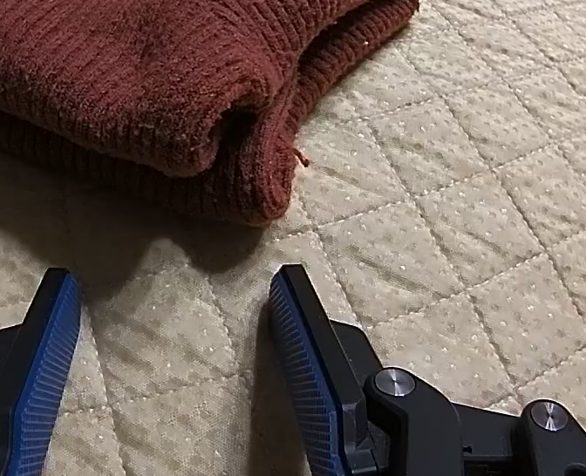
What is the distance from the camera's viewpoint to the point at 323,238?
5.29 inches

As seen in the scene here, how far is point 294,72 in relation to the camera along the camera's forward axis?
135mm

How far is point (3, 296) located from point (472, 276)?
0.115 meters

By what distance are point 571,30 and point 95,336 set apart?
0.676ft

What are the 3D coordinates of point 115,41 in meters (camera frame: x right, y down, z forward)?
(-0.039, -0.043, 0.109)

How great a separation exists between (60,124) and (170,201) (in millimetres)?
32

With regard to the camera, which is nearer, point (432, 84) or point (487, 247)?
point (487, 247)

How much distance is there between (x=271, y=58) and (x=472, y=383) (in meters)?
0.089

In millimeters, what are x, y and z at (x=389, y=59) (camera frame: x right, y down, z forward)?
(33, -57, 169)

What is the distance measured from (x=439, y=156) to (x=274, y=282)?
67 mm

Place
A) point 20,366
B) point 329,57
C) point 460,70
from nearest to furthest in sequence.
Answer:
1. point 20,366
2. point 329,57
3. point 460,70

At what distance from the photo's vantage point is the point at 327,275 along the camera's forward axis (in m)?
0.130

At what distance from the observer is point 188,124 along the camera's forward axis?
0.098 meters

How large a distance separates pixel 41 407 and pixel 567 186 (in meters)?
0.152

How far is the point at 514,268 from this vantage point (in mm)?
137

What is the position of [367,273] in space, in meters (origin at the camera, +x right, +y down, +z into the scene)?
(0.018, 0.009, 0.132)

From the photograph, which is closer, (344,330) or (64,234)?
(344,330)

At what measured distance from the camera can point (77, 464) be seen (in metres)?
0.097

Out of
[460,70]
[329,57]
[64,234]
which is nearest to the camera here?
[64,234]

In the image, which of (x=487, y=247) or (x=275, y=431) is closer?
(x=275, y=431)

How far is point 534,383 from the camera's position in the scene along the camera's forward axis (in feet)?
0.399

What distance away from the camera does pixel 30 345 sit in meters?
0.086

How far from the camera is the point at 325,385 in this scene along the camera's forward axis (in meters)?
0.087
